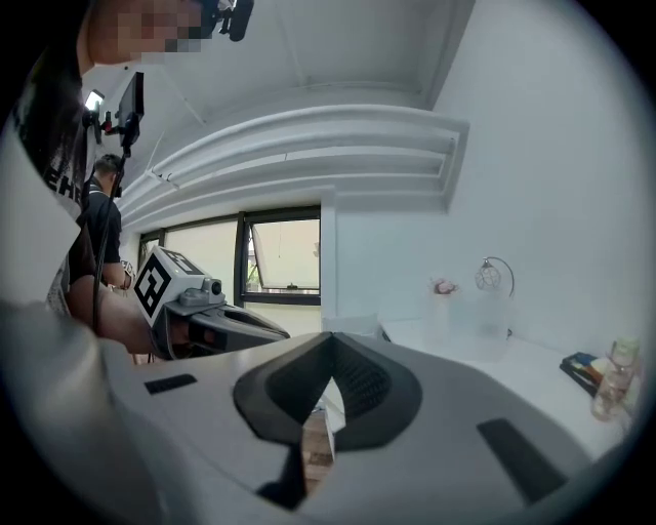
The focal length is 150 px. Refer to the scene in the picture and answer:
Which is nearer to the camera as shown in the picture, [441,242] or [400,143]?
[400,143]

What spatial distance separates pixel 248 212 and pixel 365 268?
132.9cm

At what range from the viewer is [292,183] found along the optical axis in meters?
1.198

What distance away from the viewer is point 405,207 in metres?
1.120

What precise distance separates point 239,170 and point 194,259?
51.24 inches

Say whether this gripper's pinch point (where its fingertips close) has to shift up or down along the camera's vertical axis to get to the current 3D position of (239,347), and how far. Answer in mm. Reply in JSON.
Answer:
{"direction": "down", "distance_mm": 34}

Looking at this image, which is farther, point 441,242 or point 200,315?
point 441,242

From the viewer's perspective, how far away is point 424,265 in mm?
1057

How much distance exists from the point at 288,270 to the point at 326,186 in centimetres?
83.8

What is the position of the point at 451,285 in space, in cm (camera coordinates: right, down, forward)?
(55.2, 12.2, 60.0)

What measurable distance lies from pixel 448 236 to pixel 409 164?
684 mm

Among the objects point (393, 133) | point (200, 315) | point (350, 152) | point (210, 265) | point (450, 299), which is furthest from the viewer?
point (210, 265)

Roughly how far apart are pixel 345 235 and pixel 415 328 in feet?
2.603

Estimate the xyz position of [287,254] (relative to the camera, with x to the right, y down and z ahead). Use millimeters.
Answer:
(-422, -40, 1480)

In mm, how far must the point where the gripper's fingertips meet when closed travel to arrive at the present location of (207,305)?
153

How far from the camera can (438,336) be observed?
0.617 meters

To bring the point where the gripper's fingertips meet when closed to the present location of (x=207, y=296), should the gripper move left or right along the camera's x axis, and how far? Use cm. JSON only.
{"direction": "left", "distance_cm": 14.6}

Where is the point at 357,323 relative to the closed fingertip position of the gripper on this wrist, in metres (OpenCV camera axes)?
(0.179, 0.367, 0.850)

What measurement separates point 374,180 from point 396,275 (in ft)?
2.541

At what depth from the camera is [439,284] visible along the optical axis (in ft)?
2.091

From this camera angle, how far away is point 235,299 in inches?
55.38

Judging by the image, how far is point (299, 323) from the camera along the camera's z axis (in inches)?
54.14

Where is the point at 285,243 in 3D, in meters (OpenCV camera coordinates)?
(-0.448, -0.152, 1.494)

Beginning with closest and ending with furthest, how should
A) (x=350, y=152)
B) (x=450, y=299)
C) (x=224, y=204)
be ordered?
(x=450, y=299)
(x=350, y=152)
(x=224, y=204)

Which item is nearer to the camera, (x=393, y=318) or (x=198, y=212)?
(x=393, y=318)

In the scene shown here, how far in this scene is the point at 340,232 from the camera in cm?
115.0

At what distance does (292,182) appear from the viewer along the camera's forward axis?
1199 mm
